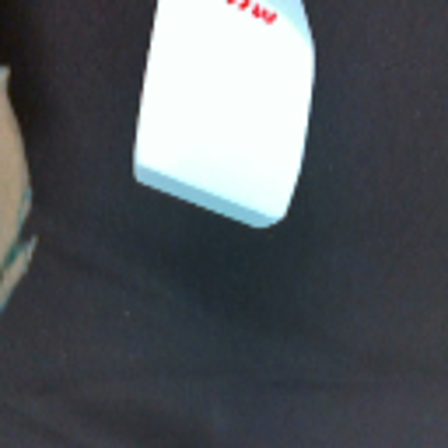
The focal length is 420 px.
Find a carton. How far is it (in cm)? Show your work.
Location: (229, 106)
Edge pixels: (145, 93), (307, 118)
Apparent size = √((307 − 145)² + (118 − 93)²) = 164 px
Real size ≈ 5.1 cm
Depth = focal length × real size / apparent size = 420 × 5.1 / 164 = 13.1 cm
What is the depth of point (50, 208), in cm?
21.7
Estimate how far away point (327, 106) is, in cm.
19.8
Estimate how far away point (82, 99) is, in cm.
19.3
